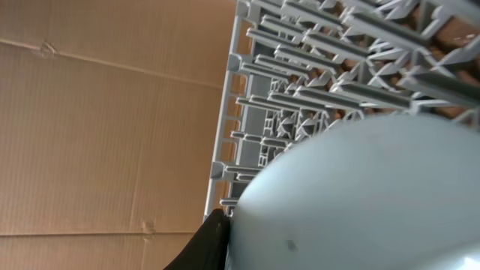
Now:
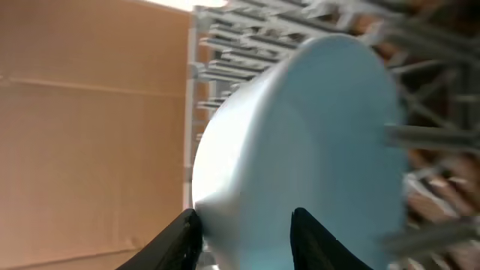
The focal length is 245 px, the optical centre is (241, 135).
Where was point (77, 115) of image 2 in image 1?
[108, 92]
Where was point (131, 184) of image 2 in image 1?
[152, 168]
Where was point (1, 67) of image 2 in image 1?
[42, 36]
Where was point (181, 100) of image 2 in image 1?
[212, 90]
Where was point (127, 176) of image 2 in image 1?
[149, 160]
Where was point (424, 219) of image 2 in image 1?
out of view
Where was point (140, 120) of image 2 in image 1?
[169, 105]
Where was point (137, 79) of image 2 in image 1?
[171, 63]
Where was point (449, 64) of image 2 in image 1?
out of view
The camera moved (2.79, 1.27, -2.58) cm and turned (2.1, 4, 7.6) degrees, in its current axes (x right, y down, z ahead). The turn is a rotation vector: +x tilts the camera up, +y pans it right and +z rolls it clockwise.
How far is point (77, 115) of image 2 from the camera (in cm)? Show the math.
In image 1: (108, 92)
Lens distortion: small
With the camera's turn undone = (108, 92) rotated by (-2.1, -4, -7.6) degrees = (81, 119)
Shift in x = 81 - 77 = 4 px, too small to triangulate
Depth ≈ 52.9 cm
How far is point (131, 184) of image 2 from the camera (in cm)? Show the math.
In image 1: (152, 168)
Lens distortion: small
With the camera's turn undone = (152, 168) rotated by (-2.1, -4, -7.6) degrees = (137, 191)
Shift in y = 191 - 184 = 7 px, too small to triangulate
Depth ≈ 58.0 cm
